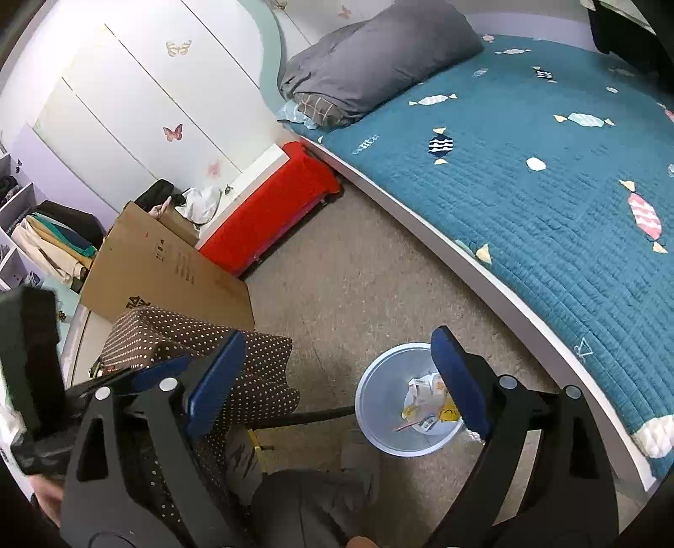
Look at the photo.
Let me know the depth of the surface at (256, 136). Use inches.
=> 53.5
Calculate the distance from the surface at (204, 218) to the surface at (275, 423). Use inches.
=> 46.2
depth check: the surface at (410, 297) beyond the surface at (204, 218)? (Y/N)
=> N
Please report the distance between the lens and the surface at (275, 423). Use inches.
=> 17.2
Length of the straight line joining the surface at (476, 214) and the surface at (160, 92)? Use inches.
=> 62.3
please estimate depth for the surface at (160, 92)
Use inches.
=> 37.4
What is the distance between the camera and the surface at (281, 118)? Use inches.
=> 50.7
How far away from the viewer does the surface at (476, 214) sit? Use inches.
=> 16.1
